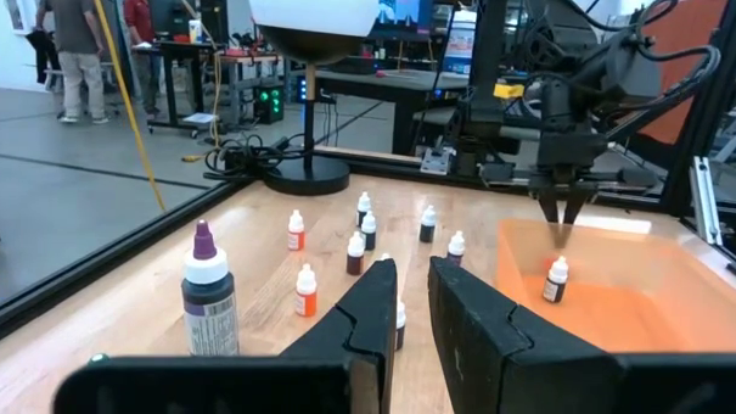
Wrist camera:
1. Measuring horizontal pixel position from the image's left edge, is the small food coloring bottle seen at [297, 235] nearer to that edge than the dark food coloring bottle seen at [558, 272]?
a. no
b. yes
b
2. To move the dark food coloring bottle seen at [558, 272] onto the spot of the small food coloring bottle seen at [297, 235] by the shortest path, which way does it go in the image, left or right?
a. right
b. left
b
